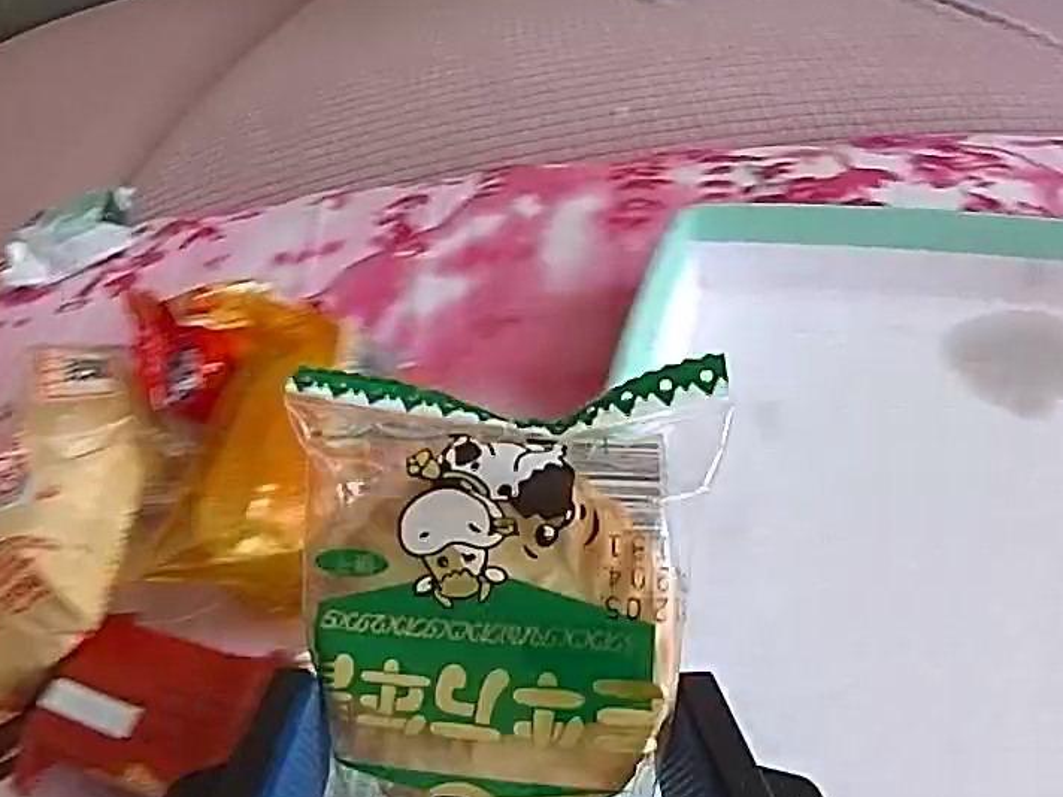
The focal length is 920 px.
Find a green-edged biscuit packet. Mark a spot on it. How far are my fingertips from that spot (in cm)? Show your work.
Where the fingertips would meet: pixel (490, 704), depth ~ 12.9 cm
Green-edged biscuit packet: pixel (494, 579), depth ~ 11.2 cm
Ahead = object depth - fingertip depth = 11.2 - 12.9 = -1.7 cm
Right of the fingertips ~ 0.0 cm
Down from the fingertips ~ -2.1 cm
Straight-line distance = sqrt(ahead**2 + right**2 + down**2) = sqrt((-1.7)**2 + 0.0**2 + (-2.1)**2) = 2.7 cm
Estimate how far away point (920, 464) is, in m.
0.23
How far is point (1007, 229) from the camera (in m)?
0.25
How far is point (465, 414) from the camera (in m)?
0.12
